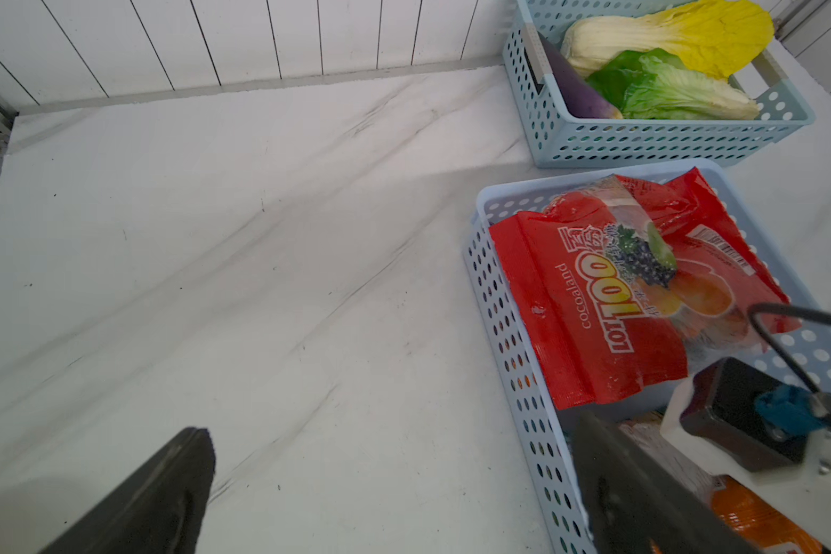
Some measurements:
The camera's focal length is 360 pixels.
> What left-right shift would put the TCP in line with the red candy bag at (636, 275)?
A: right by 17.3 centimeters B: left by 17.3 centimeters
A
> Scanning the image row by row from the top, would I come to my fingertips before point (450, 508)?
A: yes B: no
A
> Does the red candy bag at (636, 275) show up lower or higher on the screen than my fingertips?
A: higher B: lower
A
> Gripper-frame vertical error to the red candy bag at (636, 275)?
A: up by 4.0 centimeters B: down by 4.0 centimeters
B
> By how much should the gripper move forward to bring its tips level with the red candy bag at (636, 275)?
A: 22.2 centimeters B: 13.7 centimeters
B
